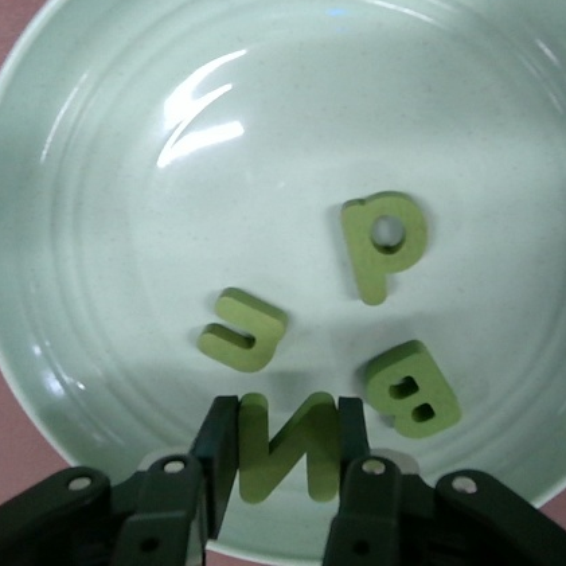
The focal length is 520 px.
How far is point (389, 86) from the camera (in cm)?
15.1
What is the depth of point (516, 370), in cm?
17.3
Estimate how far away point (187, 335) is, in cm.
17.8
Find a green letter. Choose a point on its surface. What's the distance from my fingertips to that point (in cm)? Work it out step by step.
Where the fingertips would meet: at (286, 446), depth: about 16.4 cm
Green letter: at (409, 390), depth: about 17.3 cm
Ahead = object depth - fingertip depth = 17.3 - 16.4 = 0.9 cm
Right of the fingertips: about 4.0 cm
Down from the fingertips: about -1.5 cm
Distance = sqrt(ahead^2 + right^2 + down^2) = sqrt(0.9^2 + 4.0^2 + (-1.5)^2) = 4.4 cm
